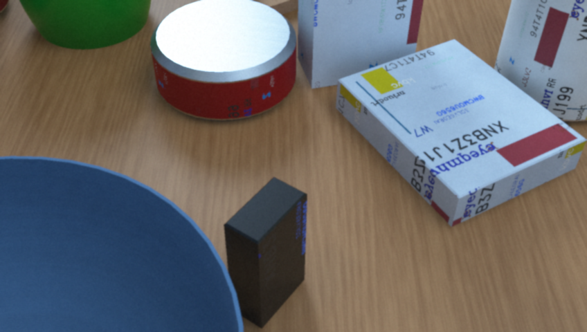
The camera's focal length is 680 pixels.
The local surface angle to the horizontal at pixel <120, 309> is 41°.
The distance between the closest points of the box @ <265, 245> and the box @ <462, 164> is 7.9 centimetres.
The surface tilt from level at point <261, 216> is 0°.
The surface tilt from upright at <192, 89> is 0°.
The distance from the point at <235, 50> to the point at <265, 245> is 15.8 centimetres.
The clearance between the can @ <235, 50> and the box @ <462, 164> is 2.9 centimetres.
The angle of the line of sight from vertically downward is 46°.
